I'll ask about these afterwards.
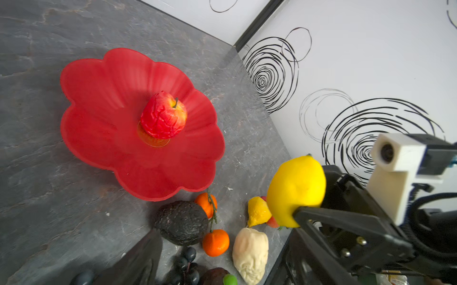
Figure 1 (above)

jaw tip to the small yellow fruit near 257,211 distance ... 27 cm
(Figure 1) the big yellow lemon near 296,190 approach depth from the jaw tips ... 7 cm
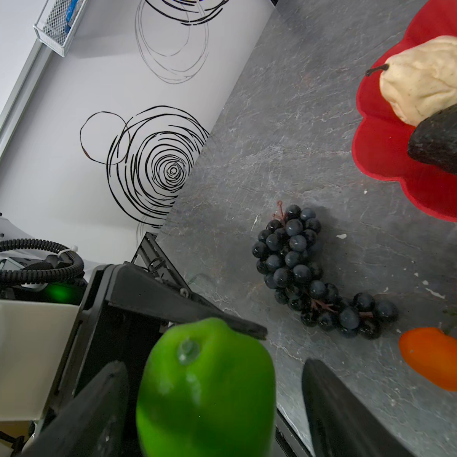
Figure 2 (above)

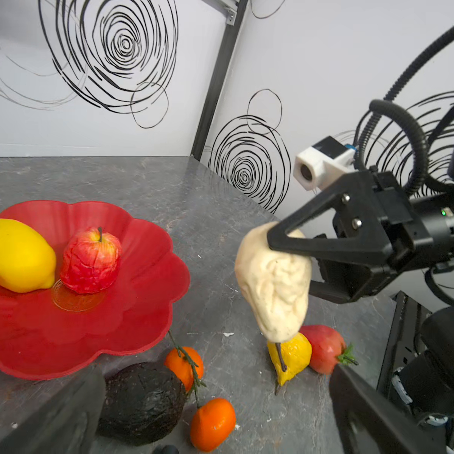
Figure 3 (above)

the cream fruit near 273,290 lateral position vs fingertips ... 4 cm right
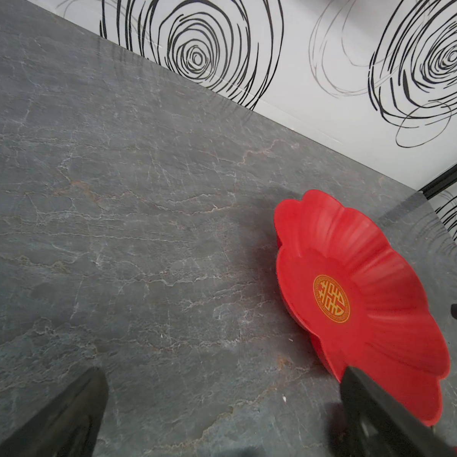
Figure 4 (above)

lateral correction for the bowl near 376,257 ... Right
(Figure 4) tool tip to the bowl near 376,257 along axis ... 25 cm
